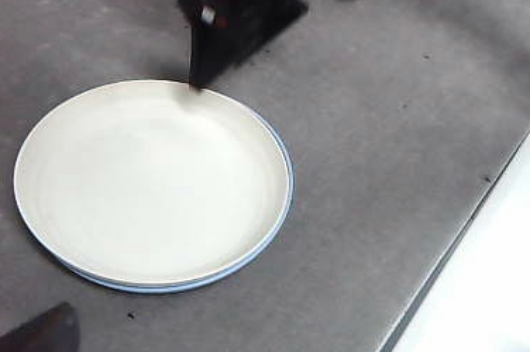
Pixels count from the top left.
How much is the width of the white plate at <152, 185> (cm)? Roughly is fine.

around 21 centimeters

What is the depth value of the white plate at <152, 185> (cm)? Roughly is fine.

around 52 centimeters

